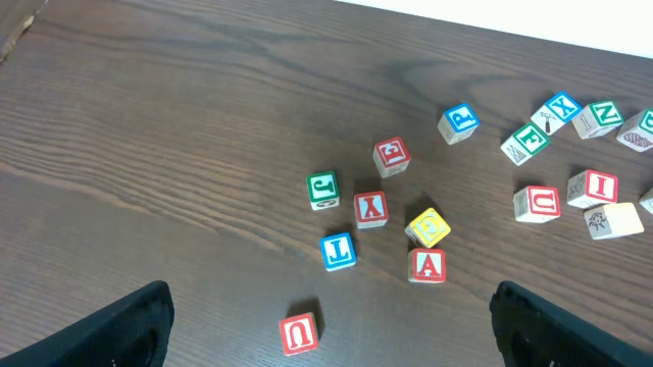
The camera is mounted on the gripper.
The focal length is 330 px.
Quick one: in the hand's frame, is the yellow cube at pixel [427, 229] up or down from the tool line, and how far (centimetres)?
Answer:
11.1 cm down.
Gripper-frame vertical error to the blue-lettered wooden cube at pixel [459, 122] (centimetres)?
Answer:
2.7 cm down.
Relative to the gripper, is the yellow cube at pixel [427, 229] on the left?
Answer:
nope
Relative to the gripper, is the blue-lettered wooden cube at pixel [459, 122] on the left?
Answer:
nope
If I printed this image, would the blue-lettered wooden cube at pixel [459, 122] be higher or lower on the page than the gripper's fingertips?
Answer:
Higher.
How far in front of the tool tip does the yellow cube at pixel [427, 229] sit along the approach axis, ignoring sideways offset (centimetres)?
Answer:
20.1 cm.
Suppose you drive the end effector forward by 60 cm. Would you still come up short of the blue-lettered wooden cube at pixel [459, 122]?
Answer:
nope
